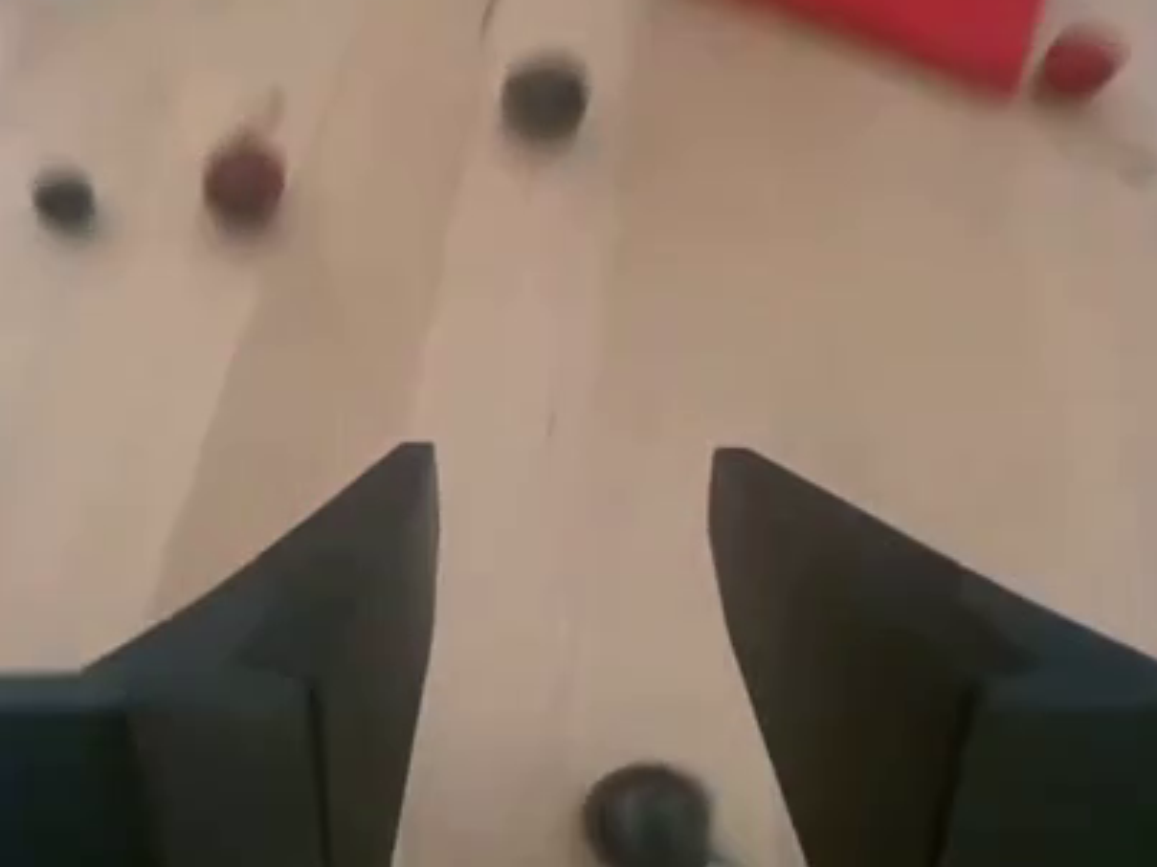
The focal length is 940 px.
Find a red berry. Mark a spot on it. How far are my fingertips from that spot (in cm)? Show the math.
Where the fingertips would meet: at (585, 520), depth: about 10.9 cm
Red berry: at (1083, 58), depth: about 30.4 cm
Ahead = object depth - fingertip depth = 30.4 - 10.9 = 19.5 cm
Right of the fingertips: about 18.3 cm
Down from the fingertips: about -11.8 cm
Straight-line distance = sqrt(ahead^2 + right^2 + down^2) = sqrt(19.5^2 + 18.3^2 + (-11.8)^2) = 29.2 cm
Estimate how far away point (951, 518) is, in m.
0.24
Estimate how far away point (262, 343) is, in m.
0.25
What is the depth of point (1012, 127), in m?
0.31
